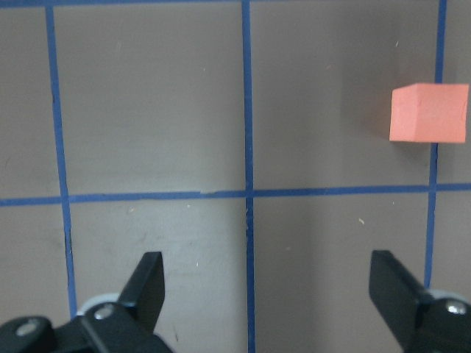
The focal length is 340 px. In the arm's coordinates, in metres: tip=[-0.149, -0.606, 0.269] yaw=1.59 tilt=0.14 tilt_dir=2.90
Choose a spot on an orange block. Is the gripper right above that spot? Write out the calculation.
Orange block: at (427, 110)
Going straight down, the gripper lands at: (247, 189)
Error right in the image ≈ 0.200 m
Error up in the image ≈ 0.091 m
Image right, in the arm's axes = (cos(yaw), sin(yaw)) = (cos(1.59), sin(1.59)) = (-0.019, 1.000)
Image up, in the arm's axes = (-sin(yaw), cos(yaw)) = (-1.000, -0.019)
Move = error right × image right + error up × image up = 0.200 × (-0.019, 1.000) + 0.091 × (-1.000, -0.019) = (-0.095, 0.198) m
Target = tip + move = (-0.149, -0.606) + (-0.095, 0.198) = (-0.244, -0.408) m
Distance to move = √((-0.095)² + 0.198²) = 0.220 m
Lined up (within 0.02 m)? 0.220 ≥ 0.02, so no
